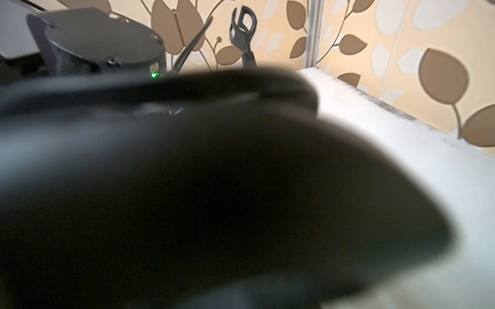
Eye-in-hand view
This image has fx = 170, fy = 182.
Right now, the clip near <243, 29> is 28.4 centimetres from the gripper tips.
